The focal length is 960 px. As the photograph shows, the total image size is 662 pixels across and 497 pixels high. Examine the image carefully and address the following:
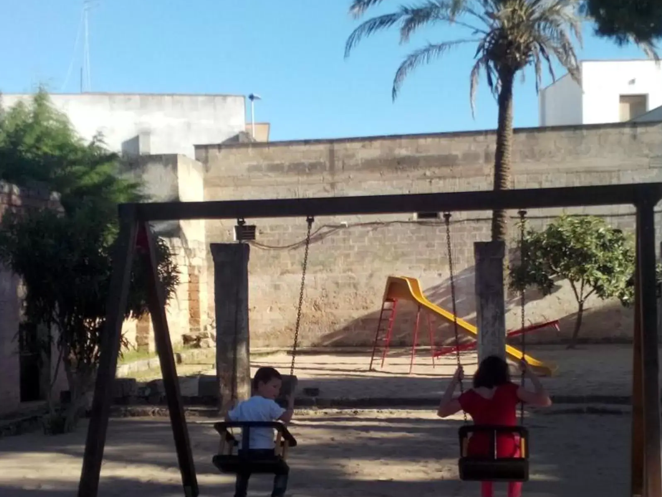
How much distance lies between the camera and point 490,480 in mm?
5883

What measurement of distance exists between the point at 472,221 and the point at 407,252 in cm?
217

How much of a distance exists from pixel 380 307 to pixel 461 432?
19187 mm

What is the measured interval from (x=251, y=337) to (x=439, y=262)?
5740 millimetres

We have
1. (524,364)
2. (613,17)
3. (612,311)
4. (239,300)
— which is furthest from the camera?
(612,311)

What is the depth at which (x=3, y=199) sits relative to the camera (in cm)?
1275

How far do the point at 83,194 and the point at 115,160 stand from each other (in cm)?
202

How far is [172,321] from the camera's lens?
2394 cm

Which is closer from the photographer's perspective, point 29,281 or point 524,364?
point 524,364

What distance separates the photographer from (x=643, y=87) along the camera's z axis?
134 feet

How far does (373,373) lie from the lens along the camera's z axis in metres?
18.2

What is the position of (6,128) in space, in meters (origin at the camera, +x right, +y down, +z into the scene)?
(-6.84, -2.51, 20.75)

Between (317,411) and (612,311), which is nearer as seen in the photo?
(317,411)

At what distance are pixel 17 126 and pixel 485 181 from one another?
11.3m

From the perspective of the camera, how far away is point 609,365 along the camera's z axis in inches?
714

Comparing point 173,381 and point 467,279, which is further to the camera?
point 467,279

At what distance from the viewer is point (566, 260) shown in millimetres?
20937

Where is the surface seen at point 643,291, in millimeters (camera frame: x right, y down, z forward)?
(1805, 246, 5447)

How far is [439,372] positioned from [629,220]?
8.95 meters

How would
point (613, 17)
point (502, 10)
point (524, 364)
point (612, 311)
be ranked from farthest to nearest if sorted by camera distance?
point (612, 311)
point (502, 10)
point (613, 17)
point (524, 364)

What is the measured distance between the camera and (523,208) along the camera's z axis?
604cm

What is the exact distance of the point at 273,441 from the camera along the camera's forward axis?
21.1ft

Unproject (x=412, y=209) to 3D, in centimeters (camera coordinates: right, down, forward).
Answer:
(51, -24, 601)
